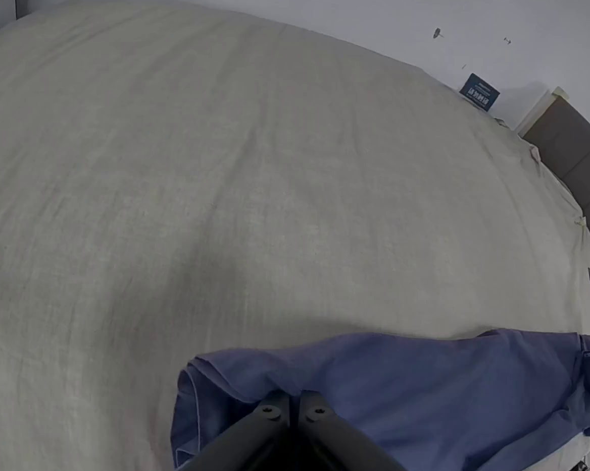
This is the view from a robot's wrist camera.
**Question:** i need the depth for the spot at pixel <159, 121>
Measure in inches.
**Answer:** Approximately 10.8 inches

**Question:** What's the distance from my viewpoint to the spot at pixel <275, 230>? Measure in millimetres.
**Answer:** Approximately 238 millimetres

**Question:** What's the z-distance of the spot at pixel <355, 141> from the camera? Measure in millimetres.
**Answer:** Approximately 365 millimetres

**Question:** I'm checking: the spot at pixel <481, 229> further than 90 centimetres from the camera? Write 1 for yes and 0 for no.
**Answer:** 0

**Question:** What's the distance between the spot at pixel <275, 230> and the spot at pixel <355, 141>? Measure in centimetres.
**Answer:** Approximately 20.0 centimetres

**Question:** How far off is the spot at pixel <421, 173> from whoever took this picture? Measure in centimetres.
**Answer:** Approximately 38.2 centimetres

